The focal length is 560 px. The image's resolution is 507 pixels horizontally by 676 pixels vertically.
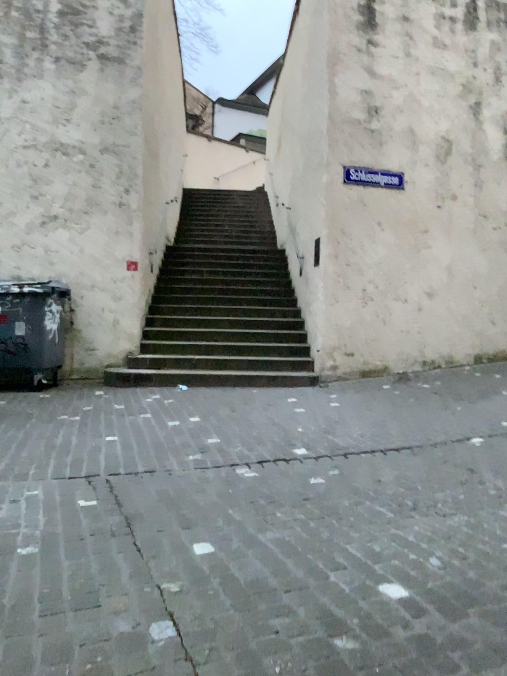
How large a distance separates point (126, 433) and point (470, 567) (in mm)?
3248

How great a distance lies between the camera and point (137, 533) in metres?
2.67

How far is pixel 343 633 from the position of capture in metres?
1.83

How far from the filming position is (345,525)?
2.83 metres

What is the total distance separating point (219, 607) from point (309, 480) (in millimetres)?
1780

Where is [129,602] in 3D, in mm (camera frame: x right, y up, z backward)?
(-437, -964, -1998)

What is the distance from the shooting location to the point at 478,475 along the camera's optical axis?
148 inches

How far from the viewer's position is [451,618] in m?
1.95

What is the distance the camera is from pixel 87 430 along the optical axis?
493 centimetres

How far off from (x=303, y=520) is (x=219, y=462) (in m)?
1.31

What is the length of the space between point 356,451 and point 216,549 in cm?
223

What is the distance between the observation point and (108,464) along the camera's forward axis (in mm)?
3947

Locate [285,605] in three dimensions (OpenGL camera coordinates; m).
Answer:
(0.12, -0.98, -2.00)

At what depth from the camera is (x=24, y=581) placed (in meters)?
2.15

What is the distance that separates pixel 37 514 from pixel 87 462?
3.54 ft

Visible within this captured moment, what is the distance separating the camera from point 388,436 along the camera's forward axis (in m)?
4.96

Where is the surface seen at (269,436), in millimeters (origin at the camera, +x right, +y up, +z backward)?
(149, -927, -4961)
